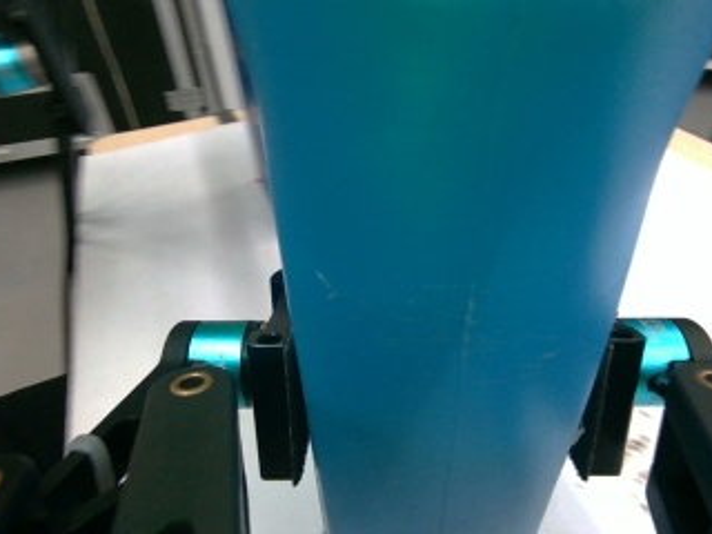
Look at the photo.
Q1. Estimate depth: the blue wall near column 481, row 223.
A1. Its depth is about 4.8 centimeters.

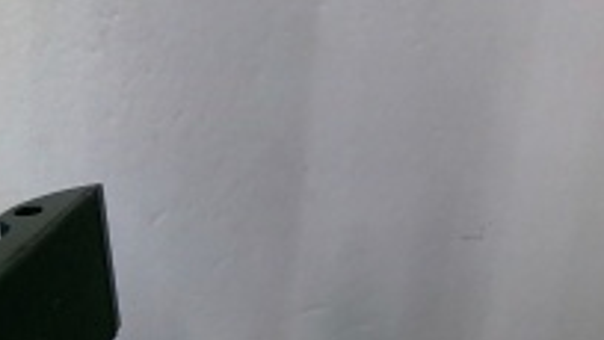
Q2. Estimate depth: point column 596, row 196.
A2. Its depth is about 19.5 centimeters.

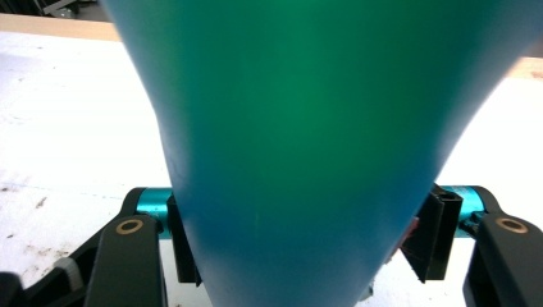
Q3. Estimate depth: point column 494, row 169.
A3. Its depth is about 20.2 centimeters.

